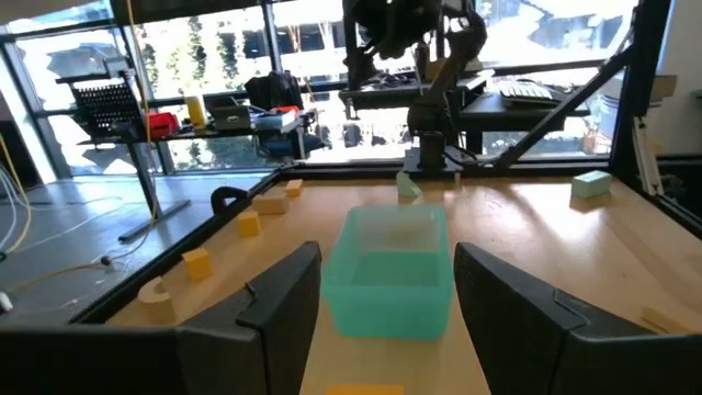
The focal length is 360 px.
lateral move to align with the green tray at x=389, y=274	right: 3.5 cm
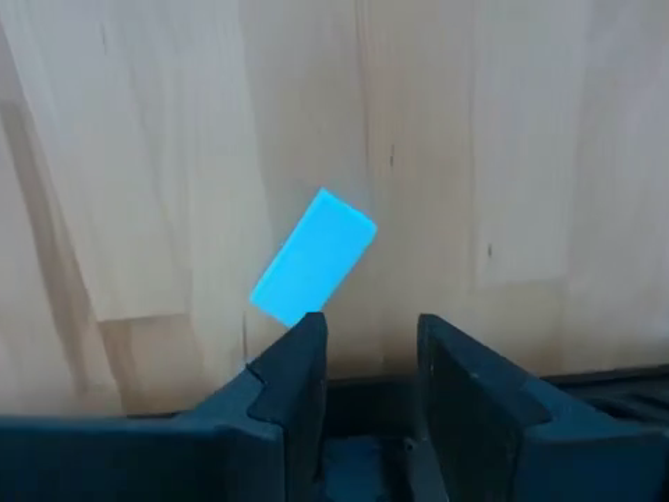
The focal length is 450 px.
lateral move to align with the mint-green block	left: 1.9 cm
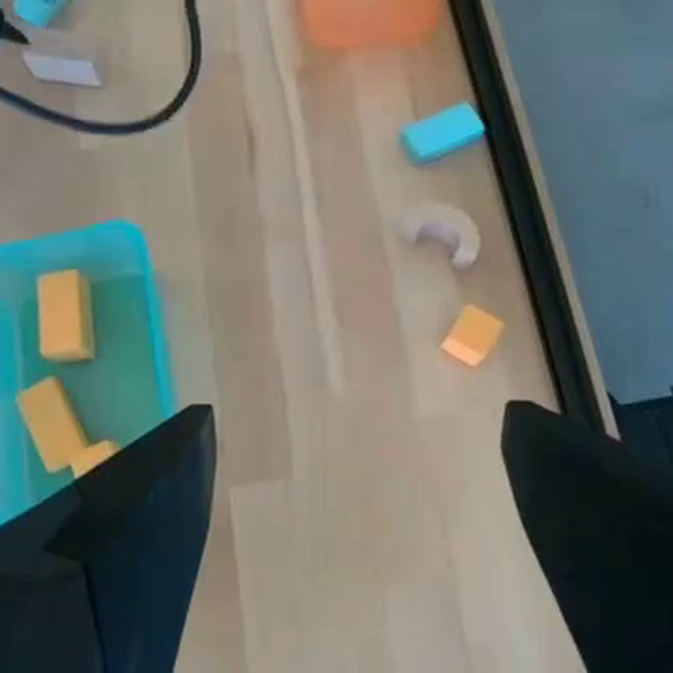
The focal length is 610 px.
lateral move to align with the orange block	right: 10.8 cm
